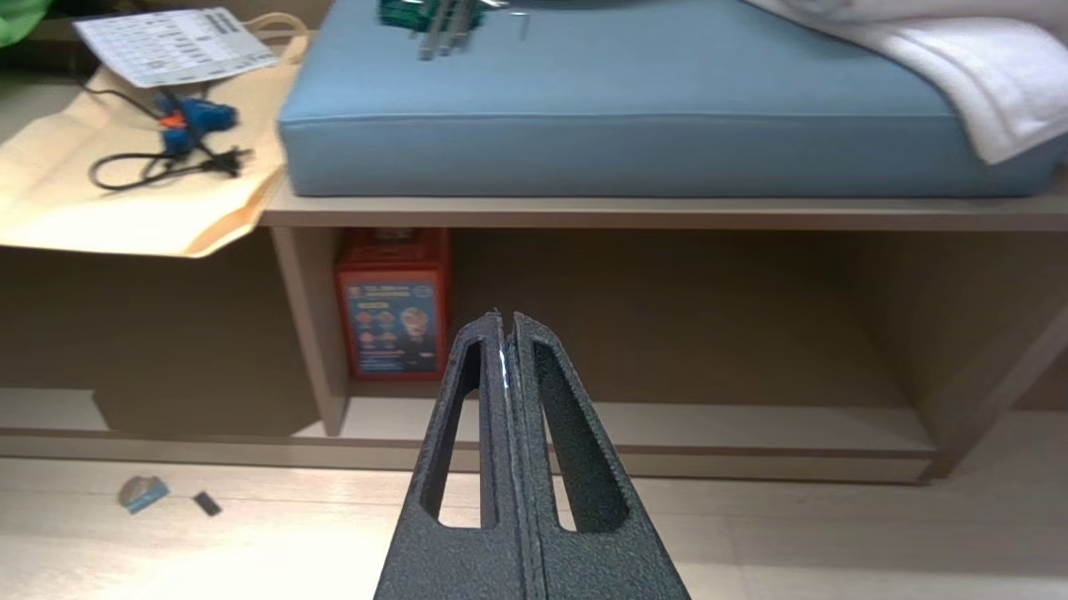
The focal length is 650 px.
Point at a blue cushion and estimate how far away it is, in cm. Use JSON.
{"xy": [655, 97], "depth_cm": 56.9}
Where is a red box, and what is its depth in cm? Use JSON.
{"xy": [395, 260], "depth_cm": 81.7}
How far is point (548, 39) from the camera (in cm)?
64.5
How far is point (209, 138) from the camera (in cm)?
70.9
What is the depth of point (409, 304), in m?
0.836
